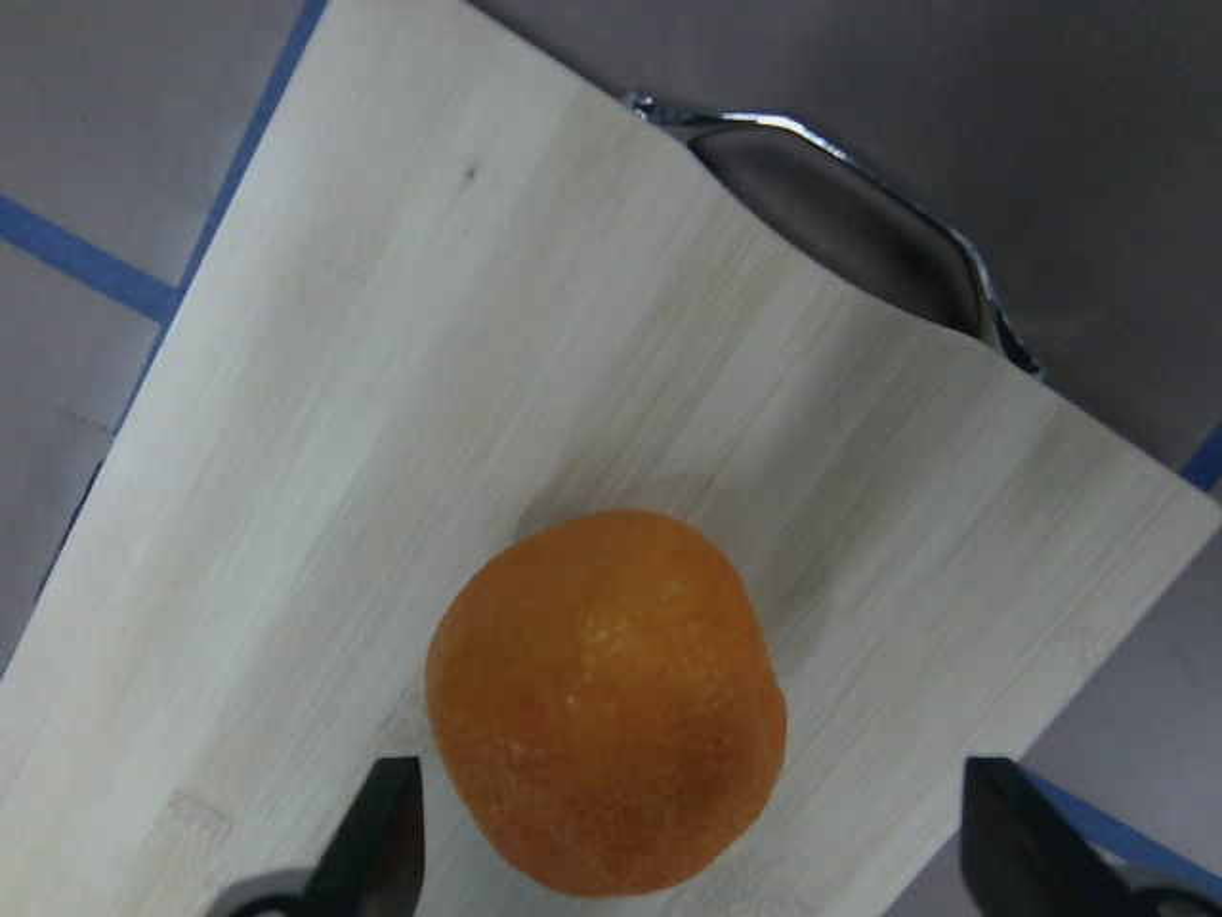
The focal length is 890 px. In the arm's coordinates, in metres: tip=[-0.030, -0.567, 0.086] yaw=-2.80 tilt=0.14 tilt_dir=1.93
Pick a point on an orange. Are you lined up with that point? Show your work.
Orange: pixel (608, 703)
Spot straight below the gripper: (684, 779)
Offset right in the picture ≈ -0.014 m
Offset up in the picture ≈ 0.015 m
Picture right, in the arm's axes = (cos(yaw), sin(yaw)) = (cos(-2.80), sin(-2.80)) = (-0.942, -0.335)
Picture up, in the arm's axes = (-sin(yaw), cos(yaw)) = (0.335, -0.942)
Move = offset right × picture right + offset up × picture up = -0.014 × (-0.942, -0.335) + 0.015 × (0.335, -0.942) = (0.018, -0.009) m
Goal = tip + move = (-0.030, -0.567) + (0.018, -0.009) = (-0.012, -0.576) m
Length of the move = √(0.018² + (-0.009)²) = 0.02012 m
Lined up (within 0.02 m)? 0.02012 ≥ 0.02, so no
